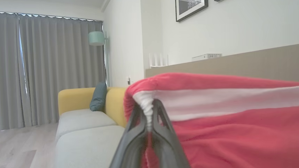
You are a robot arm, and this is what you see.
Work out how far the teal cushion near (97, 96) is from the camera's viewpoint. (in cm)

240 cm

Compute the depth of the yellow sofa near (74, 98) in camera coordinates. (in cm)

254 cm

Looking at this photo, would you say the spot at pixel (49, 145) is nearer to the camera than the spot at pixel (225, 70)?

no

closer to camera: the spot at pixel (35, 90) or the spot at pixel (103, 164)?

the spot at pixel (103, 164)

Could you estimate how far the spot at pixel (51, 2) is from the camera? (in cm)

322 cm

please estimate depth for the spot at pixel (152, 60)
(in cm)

202 cm

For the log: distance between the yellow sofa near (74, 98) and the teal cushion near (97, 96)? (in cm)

42 cm

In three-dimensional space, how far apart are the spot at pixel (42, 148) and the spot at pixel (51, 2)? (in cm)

271 cm

